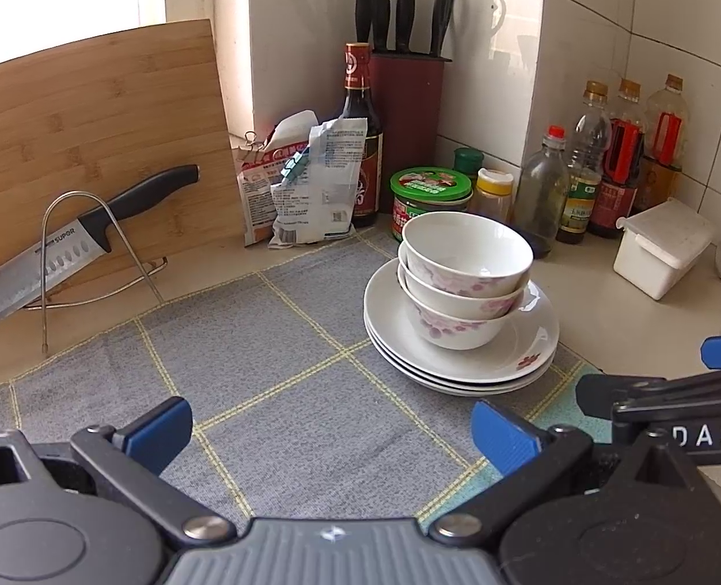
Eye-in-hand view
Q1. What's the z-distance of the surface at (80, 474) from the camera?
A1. It's about 7 cm away.

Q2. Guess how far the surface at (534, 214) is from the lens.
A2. Close to 51 cm.

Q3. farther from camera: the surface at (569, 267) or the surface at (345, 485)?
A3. the surface at (569, 267)

